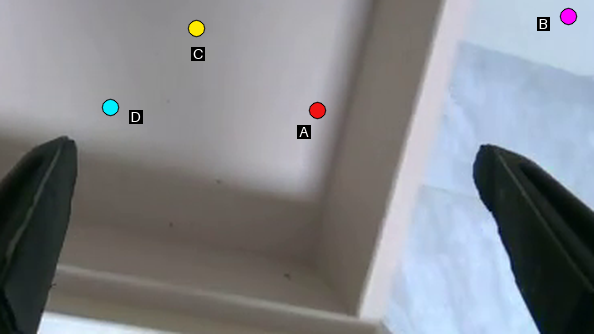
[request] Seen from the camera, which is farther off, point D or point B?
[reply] point B
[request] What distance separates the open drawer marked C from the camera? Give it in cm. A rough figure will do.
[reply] 47
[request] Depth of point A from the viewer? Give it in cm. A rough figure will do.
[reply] 50
